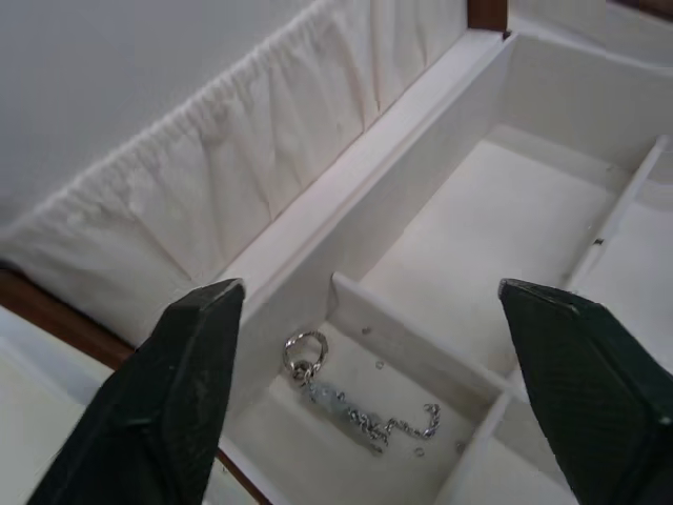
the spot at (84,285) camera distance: 117 millimeters.
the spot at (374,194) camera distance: 171 millimeters.
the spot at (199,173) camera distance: 129 millimeters.
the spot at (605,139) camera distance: 201 millimeters.
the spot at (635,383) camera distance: 61 millimeters.
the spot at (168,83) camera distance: 113 millimeters.
